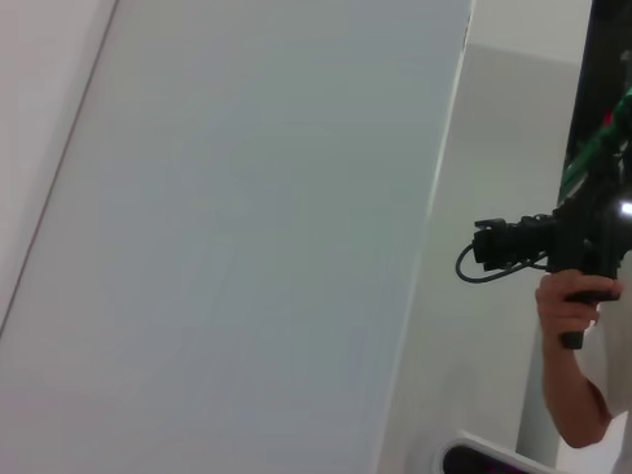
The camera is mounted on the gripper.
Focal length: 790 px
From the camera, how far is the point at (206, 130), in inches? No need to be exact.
32
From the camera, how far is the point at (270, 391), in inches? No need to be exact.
30
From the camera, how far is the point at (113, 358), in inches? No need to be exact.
30
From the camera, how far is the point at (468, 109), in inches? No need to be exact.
75
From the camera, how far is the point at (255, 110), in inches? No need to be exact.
33
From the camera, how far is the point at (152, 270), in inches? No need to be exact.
31
